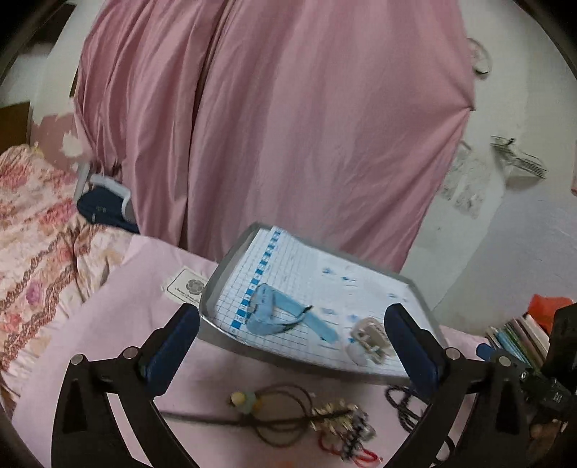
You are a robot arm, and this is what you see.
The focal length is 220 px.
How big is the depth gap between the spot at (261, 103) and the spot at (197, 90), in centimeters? 11.2cm
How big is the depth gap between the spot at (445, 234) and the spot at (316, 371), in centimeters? 67.1cm
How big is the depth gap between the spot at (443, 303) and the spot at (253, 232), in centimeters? 65.8cm
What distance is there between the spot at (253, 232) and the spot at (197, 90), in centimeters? 55.1cm
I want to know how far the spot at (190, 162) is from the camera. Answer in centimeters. 63.7cm
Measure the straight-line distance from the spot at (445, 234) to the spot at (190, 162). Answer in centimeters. 111.2cm
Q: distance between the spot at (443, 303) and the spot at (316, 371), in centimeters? 121.9cm
